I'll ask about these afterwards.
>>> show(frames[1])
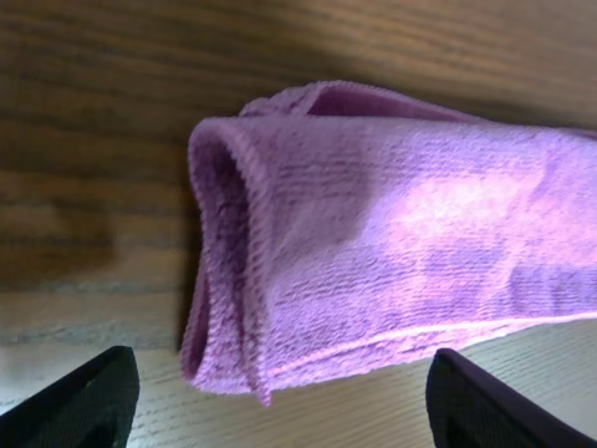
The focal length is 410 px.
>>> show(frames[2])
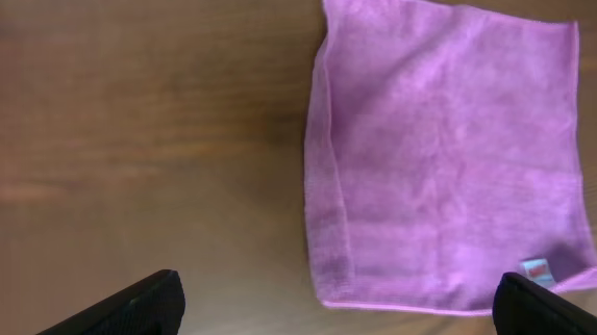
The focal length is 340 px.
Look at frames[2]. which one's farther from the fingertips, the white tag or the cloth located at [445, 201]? the white tag
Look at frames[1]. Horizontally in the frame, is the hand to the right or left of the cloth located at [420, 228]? left
